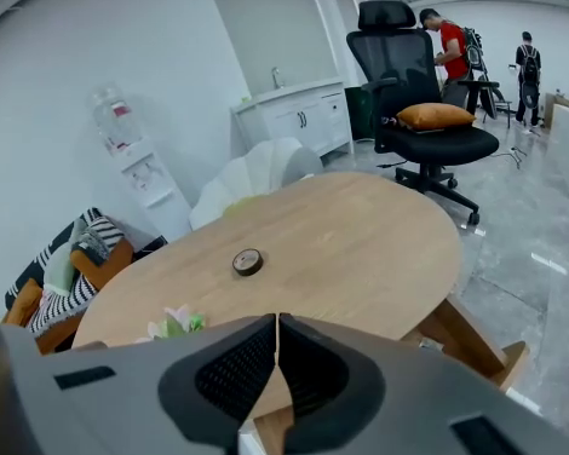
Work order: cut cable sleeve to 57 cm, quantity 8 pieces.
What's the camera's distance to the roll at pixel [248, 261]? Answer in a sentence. Along the camera's viewing axis, the roll at pixel [248, 261] is 33.0 centimeters out.
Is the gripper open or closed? Closed, or very nearly so
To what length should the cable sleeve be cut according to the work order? The cable sleeve should be cut to 57 cm.
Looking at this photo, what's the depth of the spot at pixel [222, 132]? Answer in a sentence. In camera coordinates, the spot at pixel [222, 132] has a depth of 144.9 centimeters.
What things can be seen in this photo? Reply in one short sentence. There is a table with a roll of tape on it, an office chair with a cushion, a white shell-shaped chair, a water dispenser, a white cabinet with a tap, and two people.
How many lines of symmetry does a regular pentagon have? A regular pentagon has five lines of symmetry.
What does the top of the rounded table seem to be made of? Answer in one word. Wood
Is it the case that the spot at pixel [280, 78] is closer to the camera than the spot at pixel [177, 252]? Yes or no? No
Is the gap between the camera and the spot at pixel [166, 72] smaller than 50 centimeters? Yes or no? No
